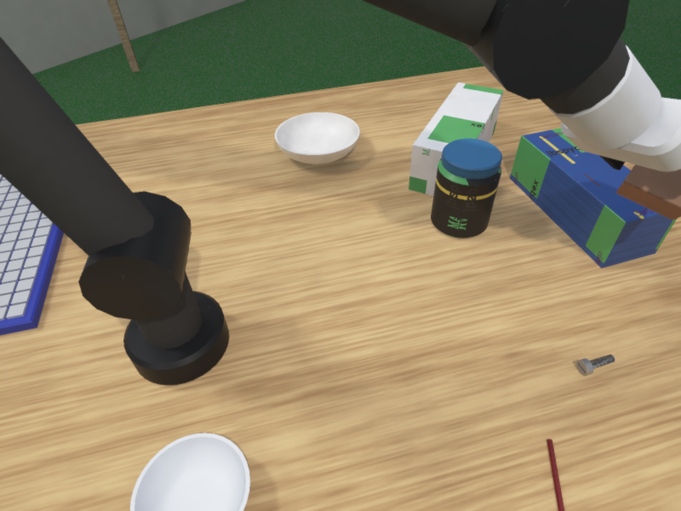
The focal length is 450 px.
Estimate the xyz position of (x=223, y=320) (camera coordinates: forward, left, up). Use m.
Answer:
(0.449, 0.115, -0.064)

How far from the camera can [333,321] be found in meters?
0.483

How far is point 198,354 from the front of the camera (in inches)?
16.52

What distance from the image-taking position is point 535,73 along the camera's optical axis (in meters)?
0.256

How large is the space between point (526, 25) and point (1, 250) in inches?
24.07

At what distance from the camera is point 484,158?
1.675ft

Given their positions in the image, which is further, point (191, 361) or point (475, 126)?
point (475, 126)

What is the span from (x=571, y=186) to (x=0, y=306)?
658mm

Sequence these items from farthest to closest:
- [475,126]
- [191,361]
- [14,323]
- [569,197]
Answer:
1. [475,126]
2. [569,197]
3. [14,323]
4. [191,361]

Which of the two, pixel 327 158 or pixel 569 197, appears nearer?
pixel 569 197

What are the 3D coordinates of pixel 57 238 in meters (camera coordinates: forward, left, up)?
(0.576, 0.358, 0.021)

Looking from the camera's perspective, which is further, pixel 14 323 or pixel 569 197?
pixel 569 197

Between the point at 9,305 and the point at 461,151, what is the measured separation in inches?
20.84

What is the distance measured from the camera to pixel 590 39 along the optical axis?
246 mm

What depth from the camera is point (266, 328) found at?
18.88 inches

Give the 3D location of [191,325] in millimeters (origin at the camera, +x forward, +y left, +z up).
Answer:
(423, 139, -65)

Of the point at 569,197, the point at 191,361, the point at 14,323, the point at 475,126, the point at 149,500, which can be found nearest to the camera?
the point at 149,500

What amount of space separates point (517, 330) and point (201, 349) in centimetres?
31.5

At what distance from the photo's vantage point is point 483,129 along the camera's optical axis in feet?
2.080

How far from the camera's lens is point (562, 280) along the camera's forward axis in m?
0.515

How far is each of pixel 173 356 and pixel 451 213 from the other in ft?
1.128

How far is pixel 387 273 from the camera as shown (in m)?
0.531

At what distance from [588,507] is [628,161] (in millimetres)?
266
